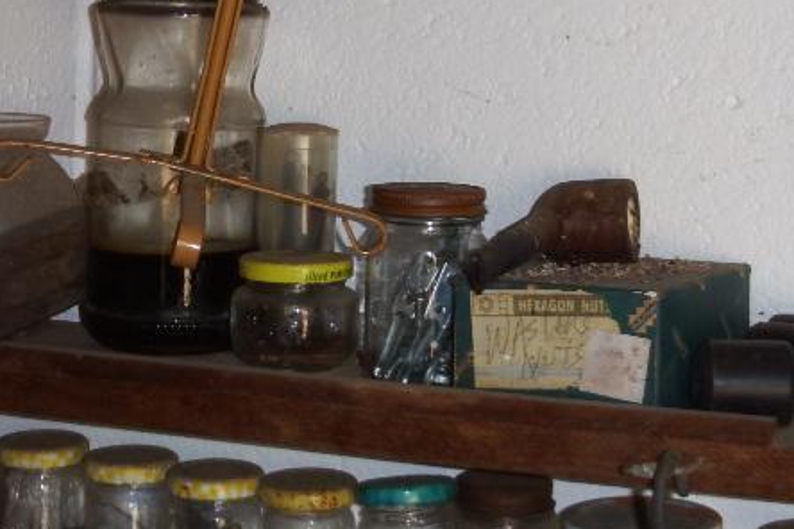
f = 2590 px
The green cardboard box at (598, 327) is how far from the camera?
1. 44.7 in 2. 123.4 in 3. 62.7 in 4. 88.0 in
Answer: 1
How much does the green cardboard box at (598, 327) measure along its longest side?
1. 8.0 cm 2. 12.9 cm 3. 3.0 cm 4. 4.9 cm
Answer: 2
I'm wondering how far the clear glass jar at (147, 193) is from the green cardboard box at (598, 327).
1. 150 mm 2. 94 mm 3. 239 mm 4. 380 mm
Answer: 3
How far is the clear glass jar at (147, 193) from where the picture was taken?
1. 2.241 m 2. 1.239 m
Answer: 2
